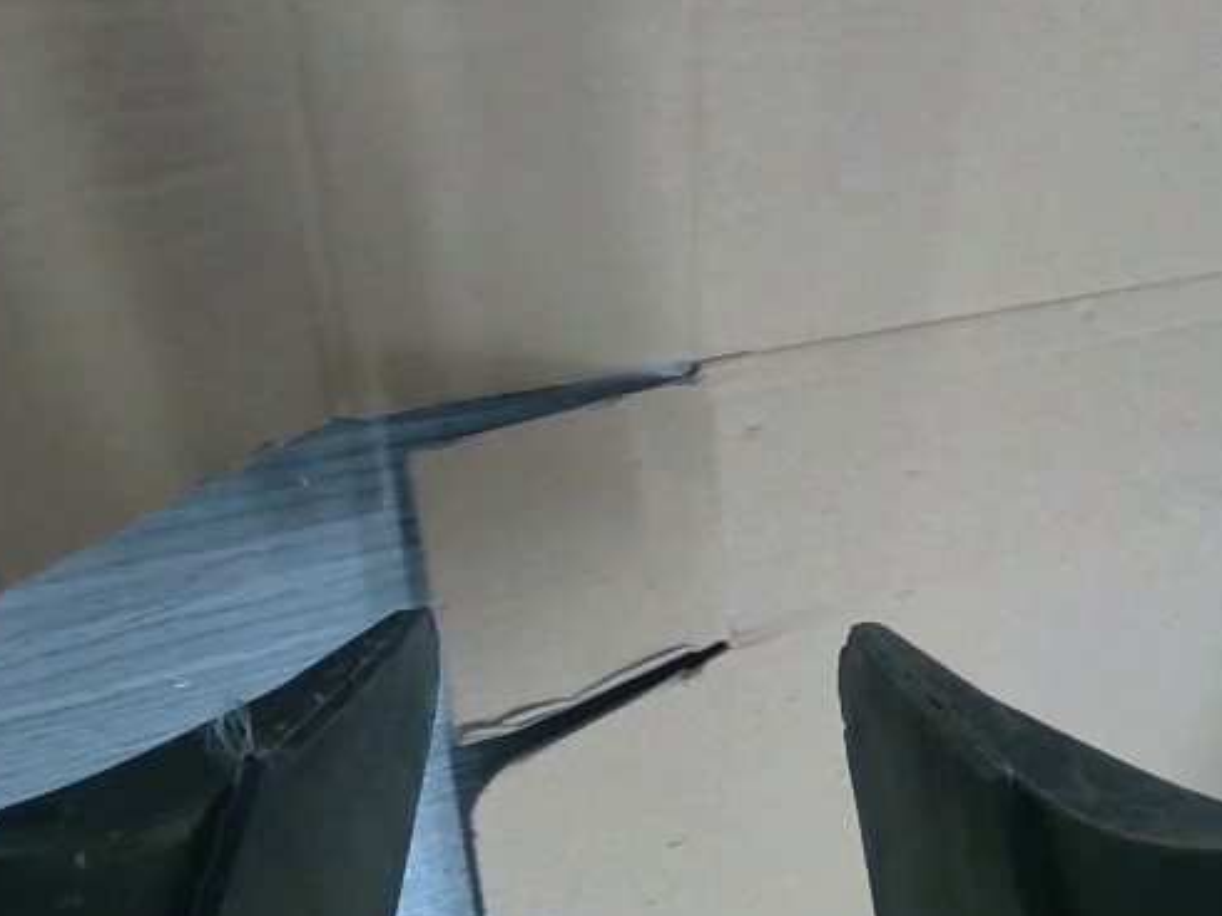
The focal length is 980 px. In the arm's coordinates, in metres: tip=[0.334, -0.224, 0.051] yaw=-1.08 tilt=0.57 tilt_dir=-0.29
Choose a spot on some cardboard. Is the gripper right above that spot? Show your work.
Cardboard: pixel (212, 185)
Where the gripper would land: (563, 539)
Gap right in the picture ≈ -0.046 m
Gap up in the picture ≈ 0.064 m
Picture right, in the arm's axes = (cos(yaw), sin(yaw)) = (cos(-1.08), sin(-1.08)) = (0.471, -0.882)
Picture up, in the arm's axes = (-sin(yaw), cos(yaw)) = (0.882, 0.471)
Move = gap right * picture right + gap up * picture up = -0.046 * (0.471, -0.882) + 0.064 * (0.882, 0.471) = (0.035, 0.071) m
Target = tip + move = (0.334, -0.224) + (0.035, 0.071) = (0.369, -0.153) m
Length of the move = sqrt(0.035^2 + 0.071^2) = 0.079 m
Lined up (within 0.02 m)? 0.079 >= 0.02, so no
